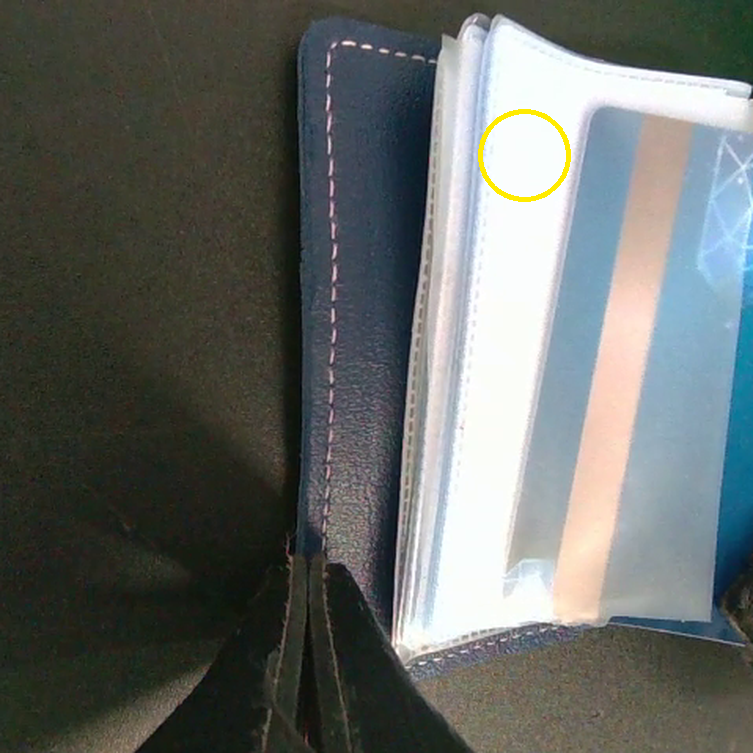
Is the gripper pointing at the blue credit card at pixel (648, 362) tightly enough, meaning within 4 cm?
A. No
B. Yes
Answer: A. No
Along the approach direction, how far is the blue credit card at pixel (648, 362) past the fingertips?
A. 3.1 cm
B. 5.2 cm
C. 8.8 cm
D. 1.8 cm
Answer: A. 3.1 cm
